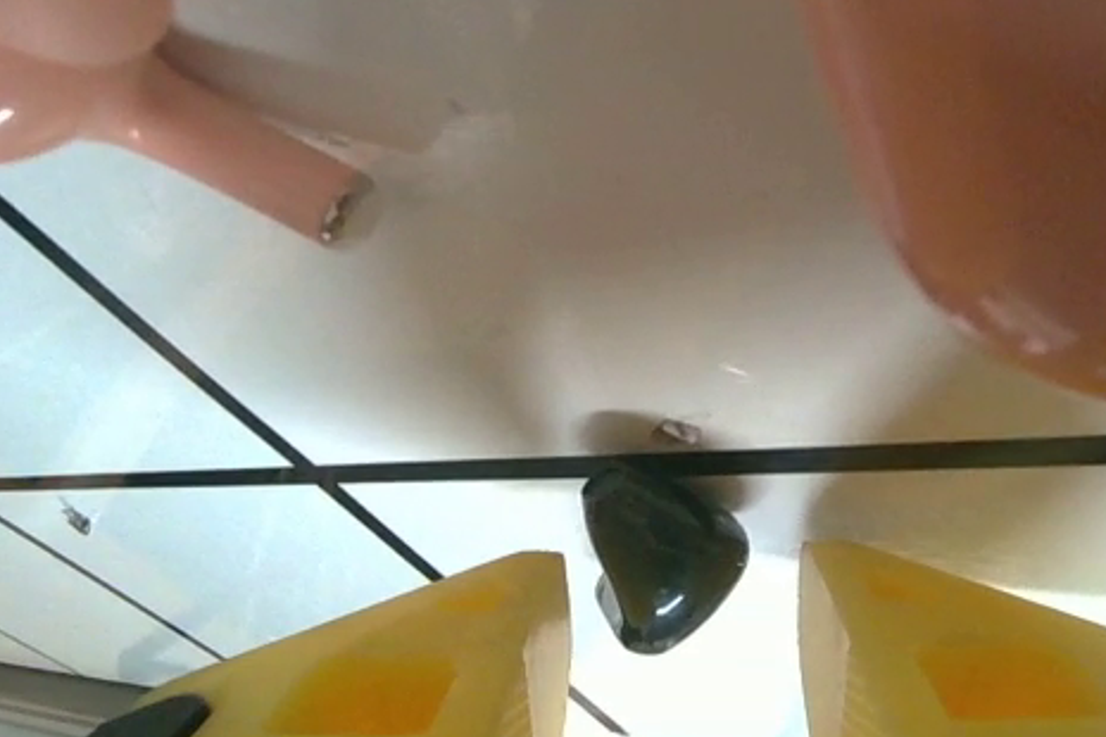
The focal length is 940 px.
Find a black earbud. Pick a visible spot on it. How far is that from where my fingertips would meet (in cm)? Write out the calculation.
Where the fingertips would meet: at (681, 596), depth ≈ 9.3 cm
Black earbud: at (662, 555), depth ≈ 8.7 cm
Ahead = object depth - fingertip depth = 8.7 - 9.3 = -0.6 cm
Right of the fingertips ≈ -0.2 cm
Down from the fingertips ≈ -0.6 cm
Total distance = √(ahead² + right² + down²) = √((-0.6)² + (-0.2)² + (-0.6)²) = 0.9 cm
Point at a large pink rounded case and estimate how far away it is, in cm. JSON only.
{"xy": [1090, 27], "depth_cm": 4.6}
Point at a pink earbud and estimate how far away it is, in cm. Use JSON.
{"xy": [79, 3], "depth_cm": 5.2}
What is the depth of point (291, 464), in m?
0.12
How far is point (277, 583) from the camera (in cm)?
15.5
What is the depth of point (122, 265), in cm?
9.2
